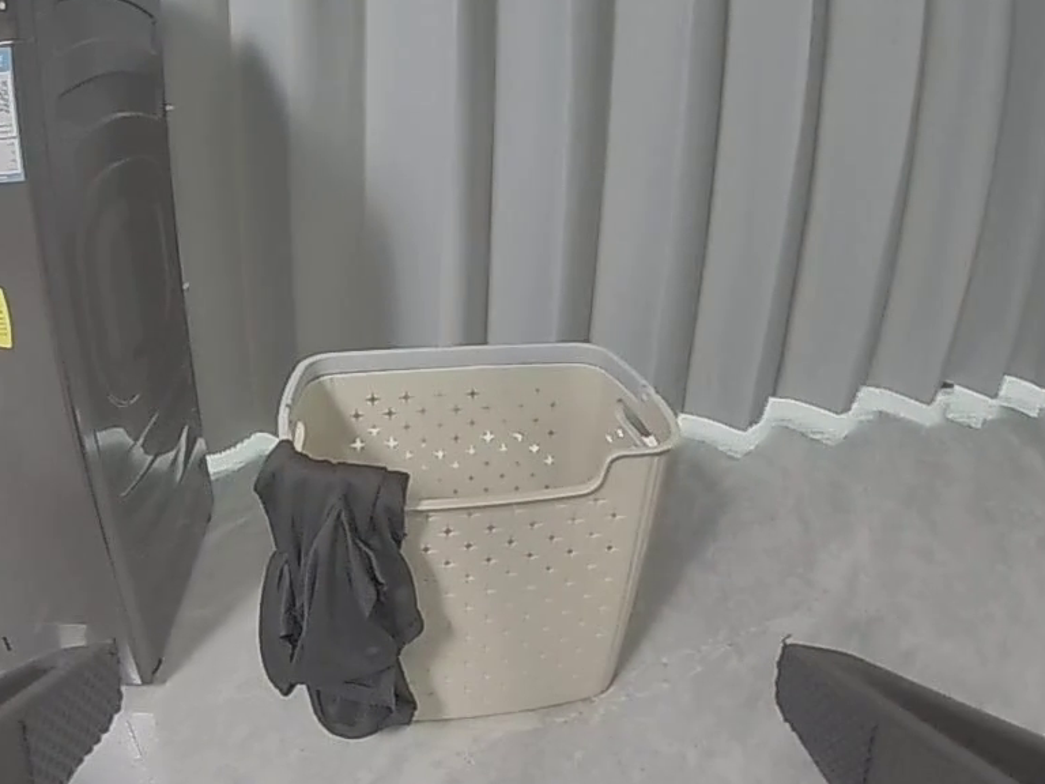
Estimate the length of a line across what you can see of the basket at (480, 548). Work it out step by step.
Actual size ≈ 43.0 cm
Opposite edges: (476, 349), (485, 716)
Size in pixels = sqrt((485 - 476)^2 + (716 - 349)^2) = 367 px
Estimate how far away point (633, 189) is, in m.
1.161
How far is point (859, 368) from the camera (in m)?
1.296
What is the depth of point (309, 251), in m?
1.121
